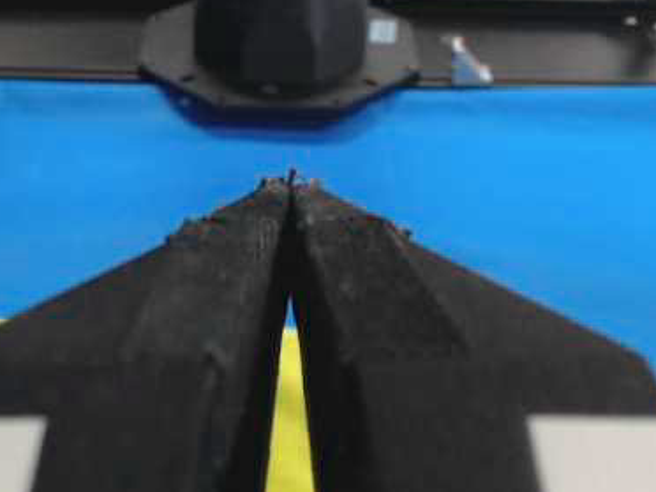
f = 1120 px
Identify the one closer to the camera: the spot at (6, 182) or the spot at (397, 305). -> the spot at (397, 305)
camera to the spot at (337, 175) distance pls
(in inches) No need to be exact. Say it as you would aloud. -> twenty-eight inches
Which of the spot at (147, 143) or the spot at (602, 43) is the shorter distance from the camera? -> the spot at (147, 143)
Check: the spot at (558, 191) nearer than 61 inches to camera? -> yep
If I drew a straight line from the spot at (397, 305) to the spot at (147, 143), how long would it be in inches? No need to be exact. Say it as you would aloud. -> twenty-six inches
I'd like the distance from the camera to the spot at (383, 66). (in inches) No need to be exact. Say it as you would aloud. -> thirty-one inches
